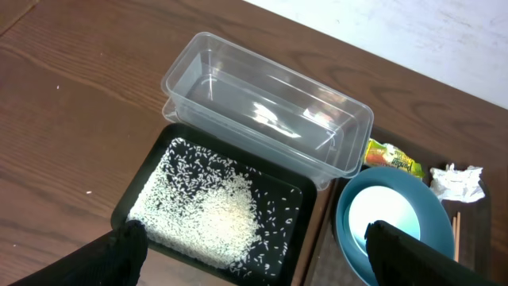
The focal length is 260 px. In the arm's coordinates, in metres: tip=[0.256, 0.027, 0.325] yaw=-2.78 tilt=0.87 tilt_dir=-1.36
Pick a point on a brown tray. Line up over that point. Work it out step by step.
Brown tray: at (330, 271)
Spot straight below the gripper: (216, 249)
Offset right in the image ≈ 0.184 m
Offset up in the image ≈ -0.032 m
Image right, in the arm's axes = (cos(yaw), sin(yaw)) = (cos(-2.78), sin(-2.78)) = (-0.935, -0.354)
Image up, in the arm's axes = (-sin(yaw), cos(yaw)) = (0.354, -0.935)
Move = offset right * image right + offset up * image up = 0.184 * (-0.935, -0.354) + (-0.032) * (0.354, -0.935) = (-0.183, -0.035) m
Target = tip + move = (0.256, 0.027) + (-0.183, -0.035) = (0.073, -0.008) m
Length of the move = sqrt((-0.183)^2 + (-0.035)^2) = 0.186 m
Lined up already (within 0.02 m)? 0.186 >= 0.02, so no
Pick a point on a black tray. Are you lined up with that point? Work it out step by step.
Black tray: at (177, 130)
Spot straight below the gripper: (216, 249)
Offset right in the image ≈ -0.081 m
Offset up in the image ≈ 0.191 m
Image right, in the arm's axes = (cos(yaw), sin(yaw)) = (cos(-2.78), sin(-2.78)) = (-0.935, -0.354)
Image up, in the arm's axes = (-sin(yaw), cos(yaw)) = (0.354, -0.935)
Move = offset right * image right + offset up * image up = -0.081 * (-0.935, -0.354) + 0.191 * (0.354, -0.935) = (0.143, -0.150) m
Target = tip + move = (0.256, 0.027) + (0.143, -0.150) = (0.399, -0.123) m
Length of the move = sqrt(0.143^2 + (-0.150)^2) = 0.207 m
Lined up (within 0.02 m)? 0.207 >= 0.02, so no
